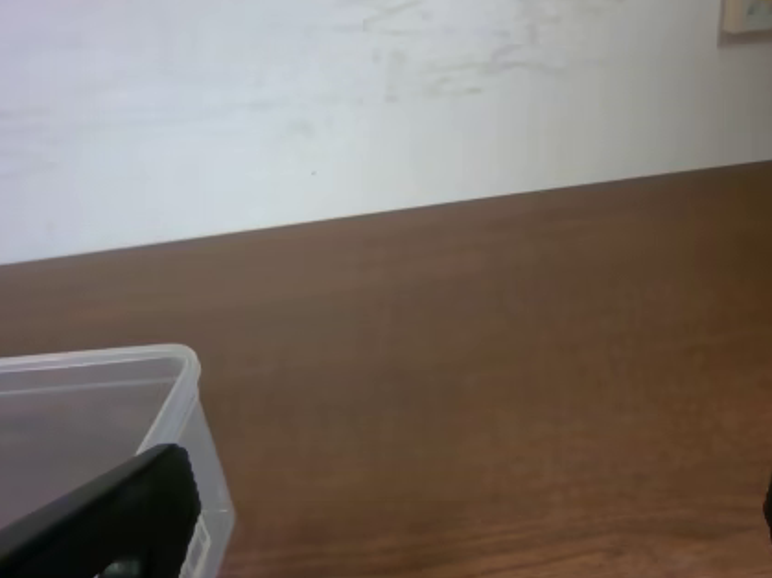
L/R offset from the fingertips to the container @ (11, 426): 22 cm to the left.
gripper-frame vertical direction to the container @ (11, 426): Down.
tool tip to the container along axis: 14 cm.
